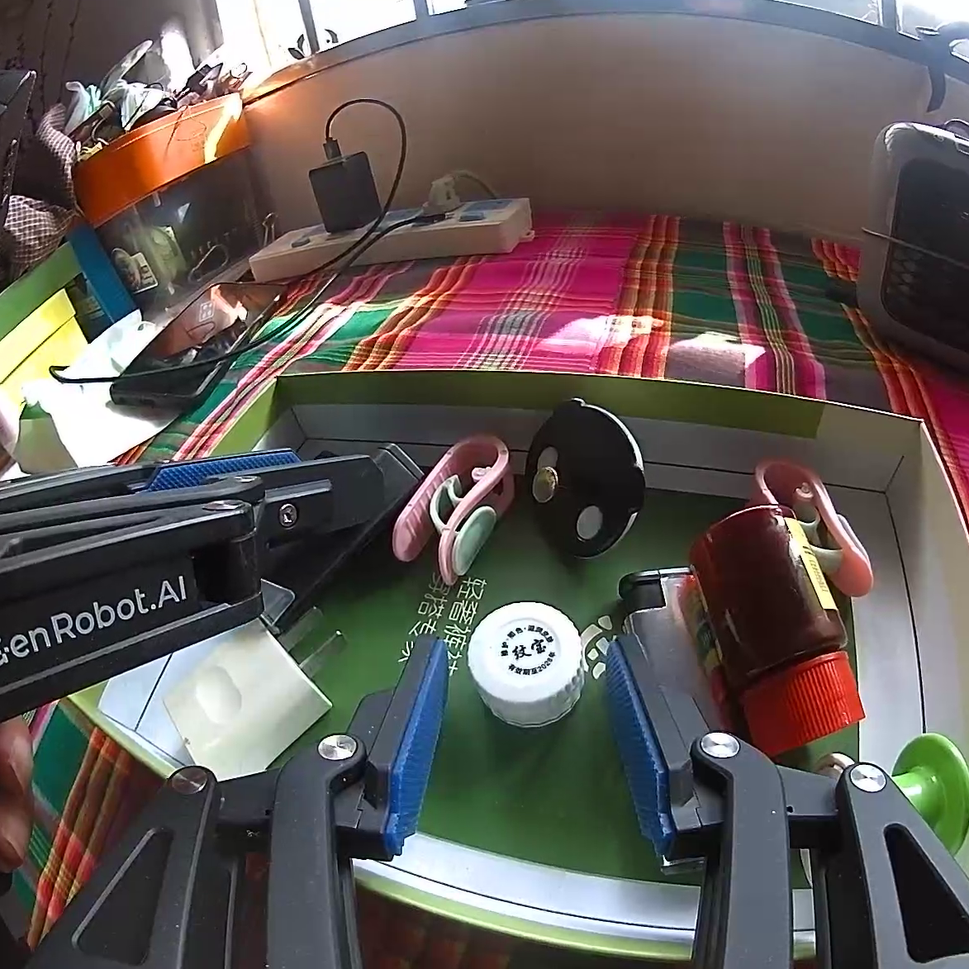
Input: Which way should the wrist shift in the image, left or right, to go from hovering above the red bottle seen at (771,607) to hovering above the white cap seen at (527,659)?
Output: left
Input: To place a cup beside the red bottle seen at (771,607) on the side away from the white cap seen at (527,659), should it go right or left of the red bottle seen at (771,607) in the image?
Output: right
